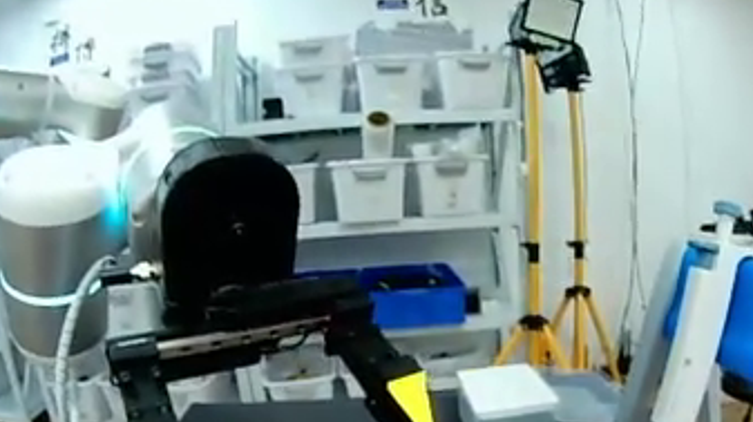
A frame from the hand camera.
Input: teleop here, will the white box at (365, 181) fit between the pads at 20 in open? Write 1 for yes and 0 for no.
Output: 1
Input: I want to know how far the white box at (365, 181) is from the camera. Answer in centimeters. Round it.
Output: 169
